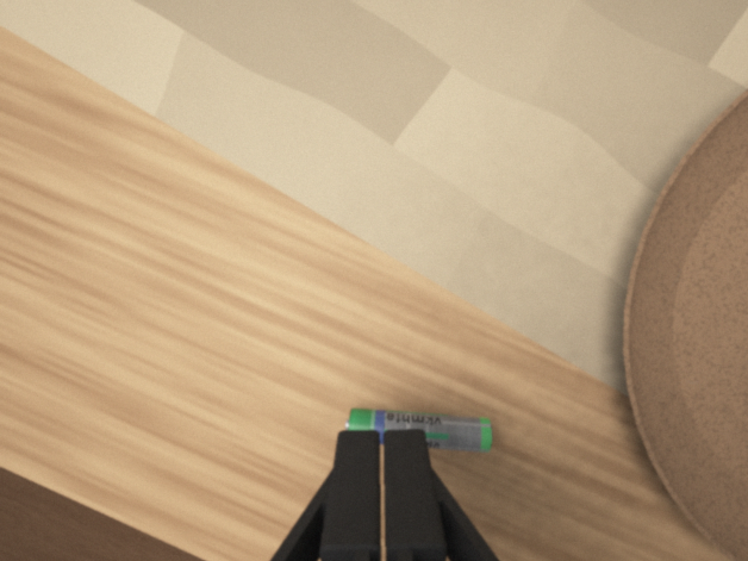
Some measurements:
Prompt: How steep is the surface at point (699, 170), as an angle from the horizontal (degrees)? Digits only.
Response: 30

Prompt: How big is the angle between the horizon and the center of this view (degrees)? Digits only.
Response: 85

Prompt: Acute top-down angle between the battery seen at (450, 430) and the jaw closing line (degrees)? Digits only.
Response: 4

